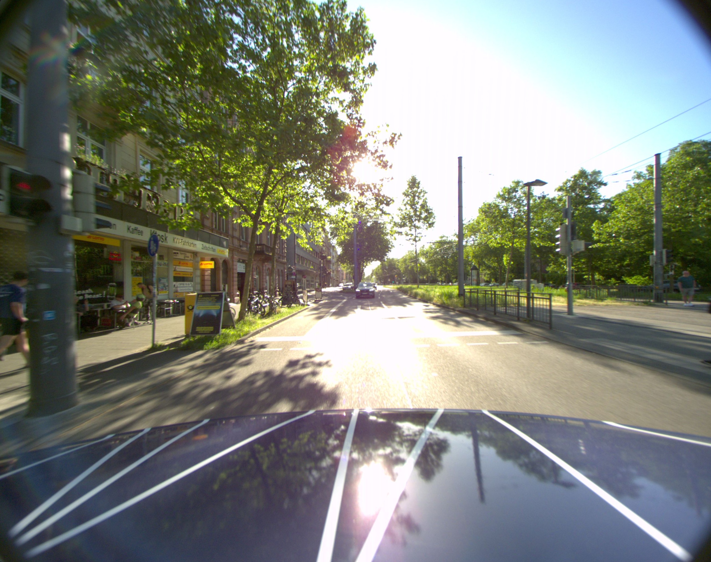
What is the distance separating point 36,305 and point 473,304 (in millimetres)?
14277

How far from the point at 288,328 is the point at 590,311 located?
14.6m

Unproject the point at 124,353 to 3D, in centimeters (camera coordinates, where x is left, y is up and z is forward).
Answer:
(606, -181, 651)

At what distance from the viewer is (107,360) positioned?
5.98 metres

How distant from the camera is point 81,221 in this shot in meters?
3.46

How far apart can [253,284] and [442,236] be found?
221 ft

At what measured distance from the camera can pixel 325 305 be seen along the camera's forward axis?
19.2 m

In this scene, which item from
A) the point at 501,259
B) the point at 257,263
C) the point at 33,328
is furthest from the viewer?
the point at 501,259

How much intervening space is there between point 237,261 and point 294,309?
26.3 feet

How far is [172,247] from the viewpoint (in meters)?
10.5

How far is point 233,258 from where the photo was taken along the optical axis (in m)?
18.8

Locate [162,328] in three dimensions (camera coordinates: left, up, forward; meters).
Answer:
(7.73, -1.76, 9.90)

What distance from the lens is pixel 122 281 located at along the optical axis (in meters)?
10.2

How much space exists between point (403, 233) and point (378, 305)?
13.0 m

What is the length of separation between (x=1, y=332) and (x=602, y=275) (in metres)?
55.8

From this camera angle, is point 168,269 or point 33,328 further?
point 168,269

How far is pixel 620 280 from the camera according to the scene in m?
45.1

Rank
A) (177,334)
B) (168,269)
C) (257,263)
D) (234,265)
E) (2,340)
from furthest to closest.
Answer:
(257,263) → (234,265) → (168,269) → (177,334) → (2,340)

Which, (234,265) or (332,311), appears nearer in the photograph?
(332,311)

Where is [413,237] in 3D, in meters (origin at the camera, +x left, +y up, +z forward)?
(-6.01, 4.89, 26.39)

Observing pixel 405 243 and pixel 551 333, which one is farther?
pixel 405 243

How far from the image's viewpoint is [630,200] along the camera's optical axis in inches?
864

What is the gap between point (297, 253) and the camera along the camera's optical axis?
3873 cm
